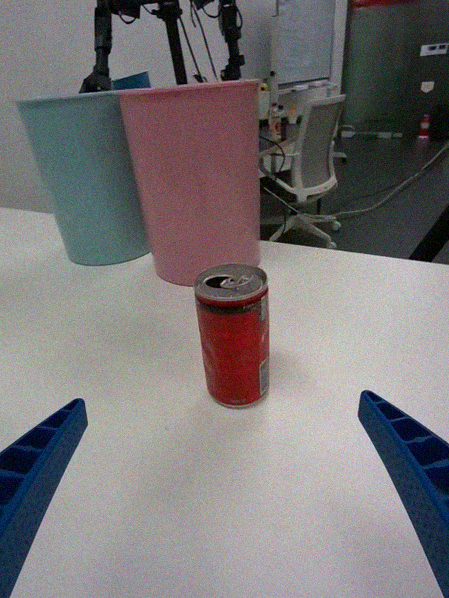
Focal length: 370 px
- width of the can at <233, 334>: 5.0 cm
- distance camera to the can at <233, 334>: 25.0 cm
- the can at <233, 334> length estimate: 11.0 cm
